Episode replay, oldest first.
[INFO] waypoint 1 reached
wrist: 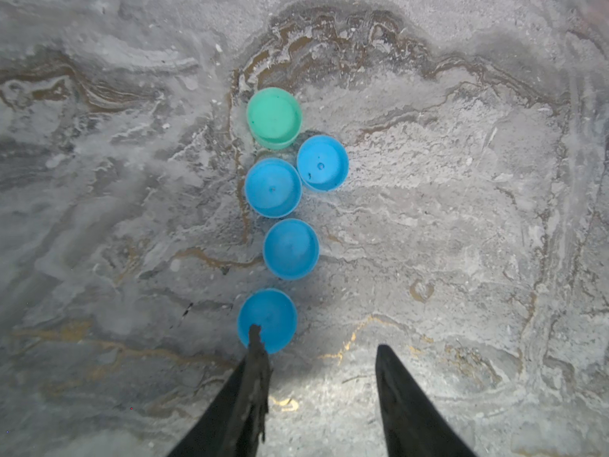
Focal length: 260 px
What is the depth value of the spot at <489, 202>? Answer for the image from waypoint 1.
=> 15 centimeters.
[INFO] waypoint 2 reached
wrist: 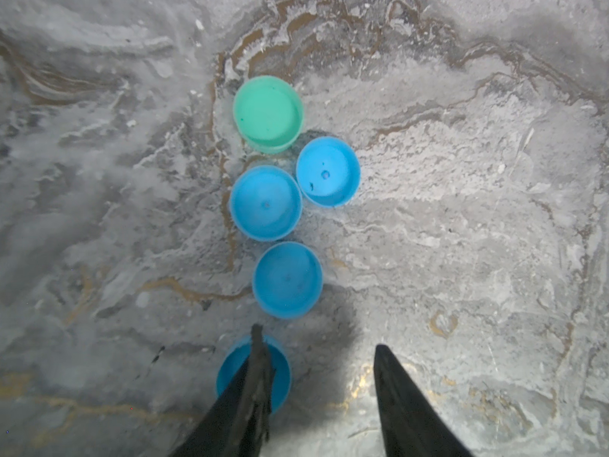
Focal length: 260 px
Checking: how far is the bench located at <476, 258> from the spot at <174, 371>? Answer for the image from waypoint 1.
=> 16 centimeters.
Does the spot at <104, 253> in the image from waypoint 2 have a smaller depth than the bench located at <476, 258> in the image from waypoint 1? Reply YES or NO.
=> YES.
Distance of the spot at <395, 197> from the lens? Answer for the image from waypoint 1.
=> 14 centimeters.
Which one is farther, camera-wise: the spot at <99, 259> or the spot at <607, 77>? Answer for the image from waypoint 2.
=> The spot at <607, 77>.
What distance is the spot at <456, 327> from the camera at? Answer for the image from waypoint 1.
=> 14 centimeters.
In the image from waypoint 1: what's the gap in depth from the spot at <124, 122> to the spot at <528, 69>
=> 4 centimeters.
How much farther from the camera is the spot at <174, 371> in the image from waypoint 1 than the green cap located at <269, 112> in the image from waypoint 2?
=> 2 centimeters.
